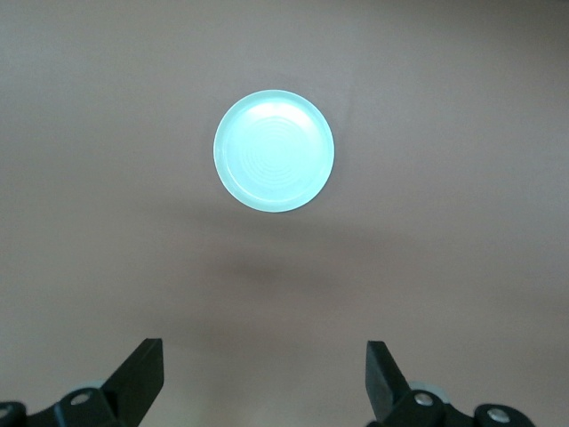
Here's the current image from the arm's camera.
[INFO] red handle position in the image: Not in the image
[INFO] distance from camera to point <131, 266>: 0.585 m
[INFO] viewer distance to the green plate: 0.540 m
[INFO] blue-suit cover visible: No
